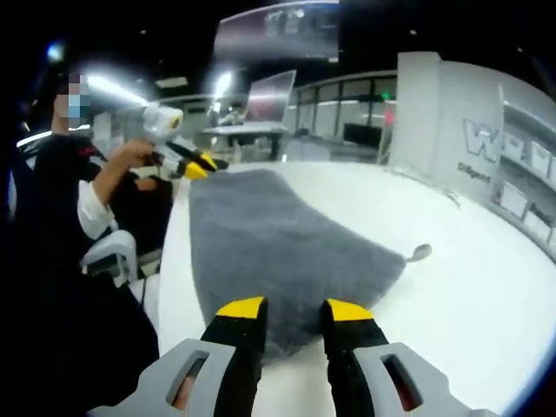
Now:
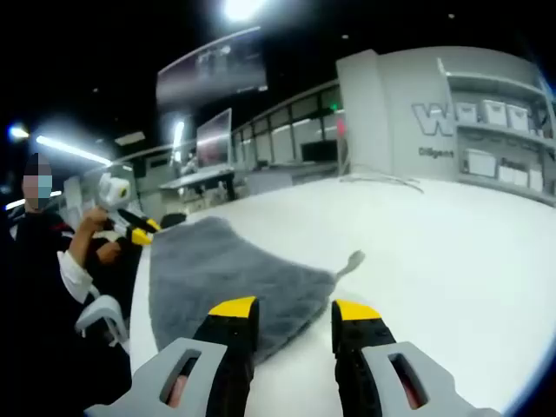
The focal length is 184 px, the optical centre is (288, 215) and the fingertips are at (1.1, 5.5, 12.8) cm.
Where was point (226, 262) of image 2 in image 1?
[287, 220]
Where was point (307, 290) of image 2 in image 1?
[382, 268]
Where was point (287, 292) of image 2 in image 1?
[361, 264]
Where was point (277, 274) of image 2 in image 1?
[349, 244]
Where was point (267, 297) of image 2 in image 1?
[341, 265]
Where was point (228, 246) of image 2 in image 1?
[288, 203]
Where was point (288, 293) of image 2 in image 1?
[363, 265]
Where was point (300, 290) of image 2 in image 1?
[374, 265]
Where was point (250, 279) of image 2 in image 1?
[320, 243]
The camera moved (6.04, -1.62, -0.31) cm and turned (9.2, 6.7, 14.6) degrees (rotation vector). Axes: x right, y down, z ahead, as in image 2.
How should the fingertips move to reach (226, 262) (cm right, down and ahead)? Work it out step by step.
Match in image 1: (287, 220)
Lens distortion: too large to triangulate
Depth ≈ 21.9 cm
Right of the camera ≈ -7.8 cm
Down from the camera ≈ 6.1 cm
From the fingertips = (right, down, depth) − fingertips = (-7.8, 6.1, 21.9) − (1.1, 5.5, 12.8) = (-8.9, 0.6, 9.1) cm
Is that point where the fingertips would close? no
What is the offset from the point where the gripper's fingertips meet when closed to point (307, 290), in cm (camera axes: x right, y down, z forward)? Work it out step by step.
Match in image 1: (382, 268)
Lens distortion: too large to triangulate
Depth ≈ 14.7 cm
Right of the camera ≈ 1.7 cm
Down from the camera ≈ 6.5 cm
From the fingertips = (right, down, depth) − fingertips = (1.7, 6.5, 14.7) − (1.1, 5.5, 12.8) = (0.6, 1.0, 1.9) cm
Is that point where the fingertips would close? no
